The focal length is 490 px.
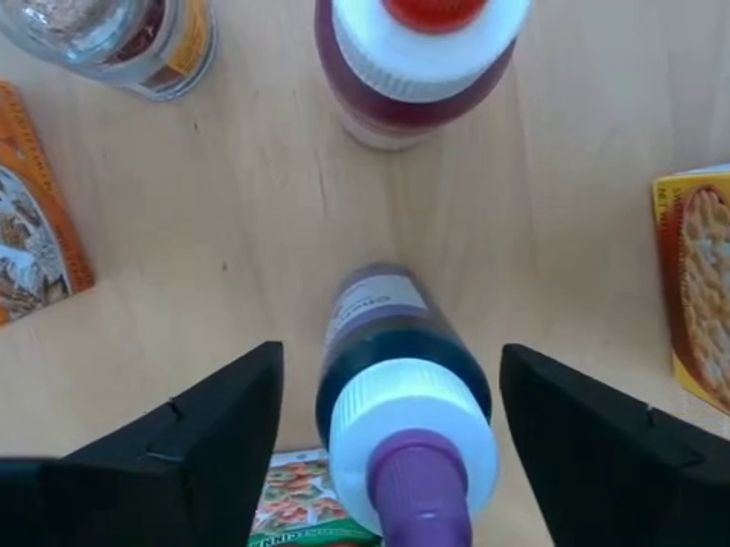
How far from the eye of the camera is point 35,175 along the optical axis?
0.497 feet

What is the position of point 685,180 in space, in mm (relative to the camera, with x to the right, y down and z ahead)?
(94, -27, 147)

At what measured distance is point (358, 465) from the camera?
2.94 inches

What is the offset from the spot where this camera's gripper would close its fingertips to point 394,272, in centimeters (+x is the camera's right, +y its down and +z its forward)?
(0.3, -2.0, 4.5)

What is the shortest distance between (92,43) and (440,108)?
0.082 meters

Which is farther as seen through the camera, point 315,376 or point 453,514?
point 315,376

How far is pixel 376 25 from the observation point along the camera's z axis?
6.5 centimetres

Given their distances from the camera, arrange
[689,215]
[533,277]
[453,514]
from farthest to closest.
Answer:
[533,277], [689,215], [453,514]

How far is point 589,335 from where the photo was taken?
6.82 inches

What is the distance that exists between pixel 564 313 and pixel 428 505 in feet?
0.409

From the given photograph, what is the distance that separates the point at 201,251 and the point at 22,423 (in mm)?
97

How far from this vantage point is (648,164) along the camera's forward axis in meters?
0.163

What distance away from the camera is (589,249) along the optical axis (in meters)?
0.168

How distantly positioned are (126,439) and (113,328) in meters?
0.125

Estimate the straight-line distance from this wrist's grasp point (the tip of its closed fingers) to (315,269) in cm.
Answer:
6.6

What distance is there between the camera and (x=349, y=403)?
3.13 inches

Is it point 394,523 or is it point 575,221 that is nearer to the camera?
point 394,523

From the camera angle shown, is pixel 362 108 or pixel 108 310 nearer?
pixel 362 108

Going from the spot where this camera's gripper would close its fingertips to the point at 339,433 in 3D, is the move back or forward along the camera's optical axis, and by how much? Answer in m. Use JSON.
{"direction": "back", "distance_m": 0.033}

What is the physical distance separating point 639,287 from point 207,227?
148 mm

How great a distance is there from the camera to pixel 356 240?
16.7cm

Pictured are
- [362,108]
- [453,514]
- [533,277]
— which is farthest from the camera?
[533,277]

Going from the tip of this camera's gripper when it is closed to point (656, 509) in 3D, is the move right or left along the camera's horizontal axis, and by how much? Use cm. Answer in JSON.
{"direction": "right", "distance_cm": 3.0}

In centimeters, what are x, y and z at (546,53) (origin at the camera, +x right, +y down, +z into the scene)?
(5.7, -6.9, 15.6)

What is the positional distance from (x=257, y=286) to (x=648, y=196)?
0.439 feet

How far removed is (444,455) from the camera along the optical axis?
0.234ft

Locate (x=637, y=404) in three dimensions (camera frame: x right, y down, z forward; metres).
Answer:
(0.042, 0.020, 0.077)
